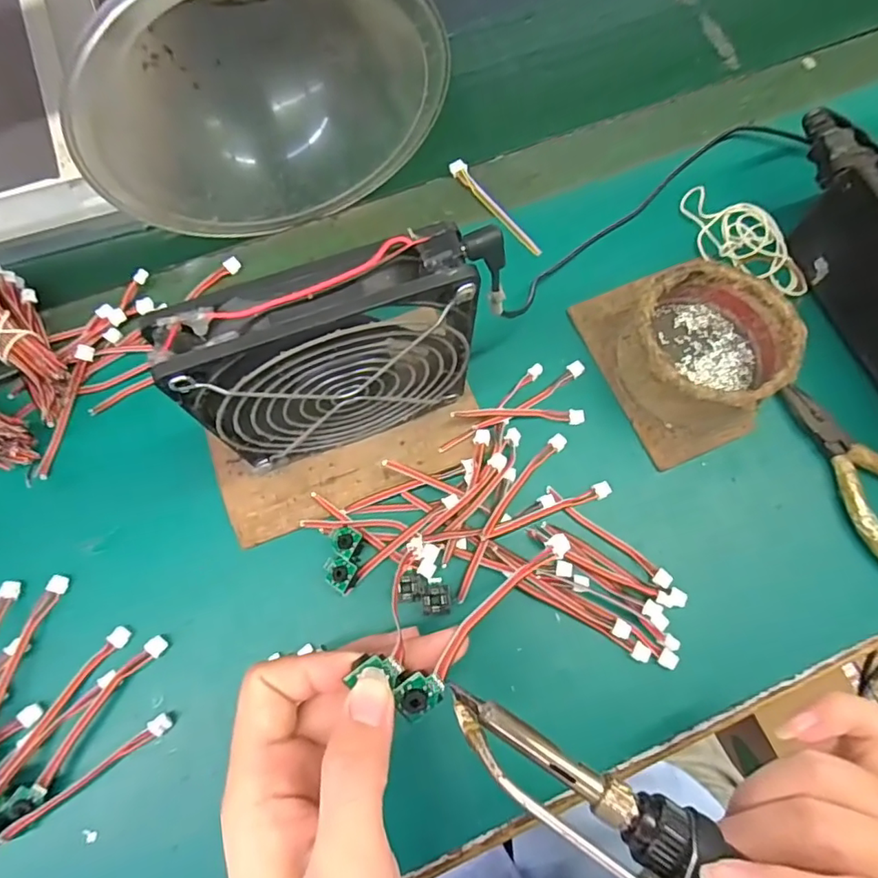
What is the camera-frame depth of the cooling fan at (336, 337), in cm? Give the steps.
Edges: (151, 371), (506, 261)
Actual size across the view: about 16.6 cm
Size in pixels = sqrt((506 - 151)^2 + (371 - 261)^2) = 372 px
Focal length: about 550 px
Distance from the camera = focal length * actual size / size in pixels = 550 * 16.6 / 372 = 24.5 cm
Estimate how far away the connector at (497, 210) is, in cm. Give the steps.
Edges: (450, 163), (541, 254)
Actual size across the view: about 8.3 cm
Size in pixels = sqrt((541 - 450)^2 + (254 - 163)^2) = 129 px
Distance from the camera = focal length * actual size / size in pixels = 550 * 8.3 / 129 = 35.4 cm
